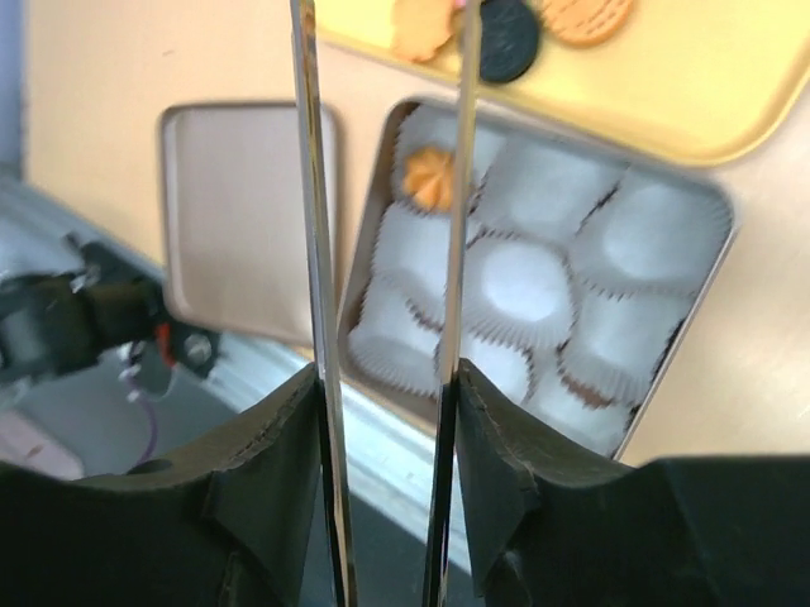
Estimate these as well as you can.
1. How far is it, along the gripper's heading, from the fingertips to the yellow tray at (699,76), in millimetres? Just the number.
168
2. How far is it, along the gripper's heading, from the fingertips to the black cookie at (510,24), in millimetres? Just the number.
215
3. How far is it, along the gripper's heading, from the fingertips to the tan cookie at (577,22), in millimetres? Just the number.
202
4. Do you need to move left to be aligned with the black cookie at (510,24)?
no
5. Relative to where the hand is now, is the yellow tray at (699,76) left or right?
right
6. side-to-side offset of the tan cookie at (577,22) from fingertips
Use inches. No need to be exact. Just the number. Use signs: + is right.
4
